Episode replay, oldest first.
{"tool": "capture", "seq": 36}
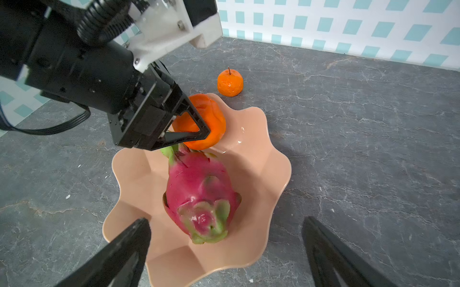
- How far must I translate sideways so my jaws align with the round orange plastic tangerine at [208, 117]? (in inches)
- 0.8 inches to the left.
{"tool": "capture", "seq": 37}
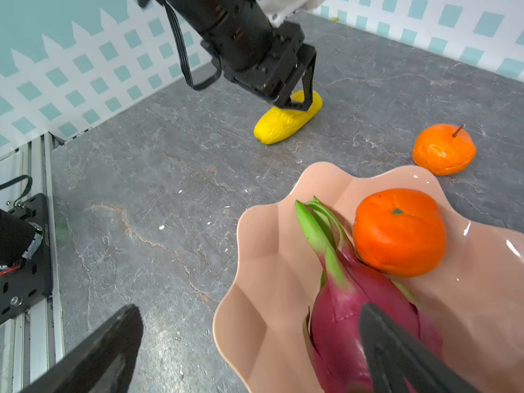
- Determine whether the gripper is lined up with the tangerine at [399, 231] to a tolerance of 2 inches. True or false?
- False.
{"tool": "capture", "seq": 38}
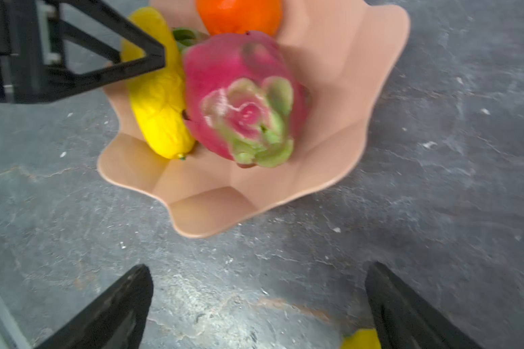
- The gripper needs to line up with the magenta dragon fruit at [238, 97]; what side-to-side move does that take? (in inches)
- 0.4 inches to the left.
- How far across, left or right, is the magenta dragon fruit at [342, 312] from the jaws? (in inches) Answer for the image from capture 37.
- 2.6 inches to the right.
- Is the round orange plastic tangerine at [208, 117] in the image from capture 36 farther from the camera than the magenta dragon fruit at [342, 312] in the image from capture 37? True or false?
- True.
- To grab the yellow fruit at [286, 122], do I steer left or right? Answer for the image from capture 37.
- Right.
